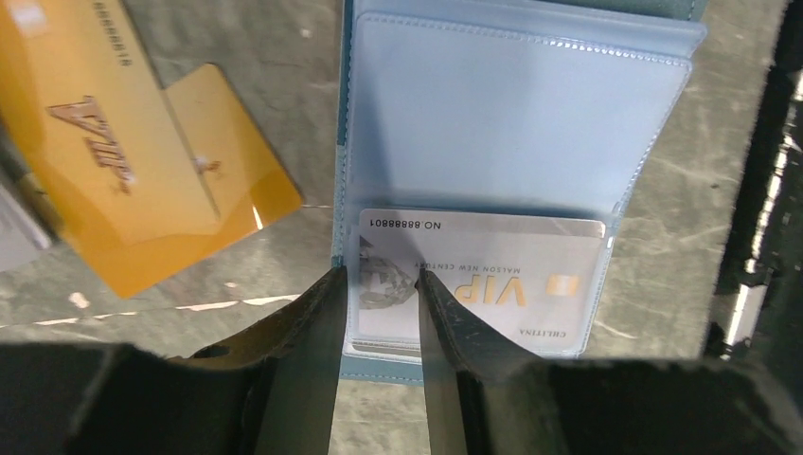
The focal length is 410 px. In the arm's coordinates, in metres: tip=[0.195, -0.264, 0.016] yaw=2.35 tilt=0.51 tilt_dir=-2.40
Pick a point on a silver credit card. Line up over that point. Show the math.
Silver credit card: at (514, 263)
Going straight down, the gripper lands at: (383, 276)
Error right in the picture ≈ 0.047 m
Error up in the picture ≈ 0.007 m
Picture right, in the arm's axes = (cos(yaw), sin(yaw)) = (cos(2.35), sin(2.35)) = (-0.703, 0.711)
Picture up, in the arm's axes = (-sin(yaw), cos(yaw)) = (-0.711, -0.703)
Move = error right * picture right + error up * picture up = 0.047 * (-0.703, 0.711) + 0.007 * (-0.711, -0.703) = (-0.038, 0.028) m
New position = tip + move = (0.195, -0.264) + (-0.038, 0.028) = (0.157, -0.236) m
Distance to move = sqrt((-0.038)^2 + 0.028^2) = 0.047 m
Lined up before moving (within 0.02 m)? 0.047 >= 0.02, so no
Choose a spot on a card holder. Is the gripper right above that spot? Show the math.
Card holder: at (511, 99)
Going straight down, the gripper lands at: (383, 276)
Error right in the picture ≈ 0.039 m
Error up in the picture ≈ 0.063 m
Picture right, in the arm's axes = (cos(yaw), sin(yaw)) = (cos(2.35), sin(2.35)) = (-0.703, 0.711)
Picture up, in the arm's axes = (-sin(yaw), cos(yaw)) = (-0.711, -0.703)
Move = error right * picture right + error up * picture up = 0.039 * (-0.703, 0.711) + 0.063 * (-0.711, -0.703) = (-0.072, -0.017) m
New position = tip + move = (0.195, -0.264) + (-0.072, -0.017) = (0.123, -0.281) m
Distance to move = sqrt((-0.072)^2 + (-0.017)^2) = 0.074 m
Lined up (within 0.02 m)? 0.074 >= 0.02, so no
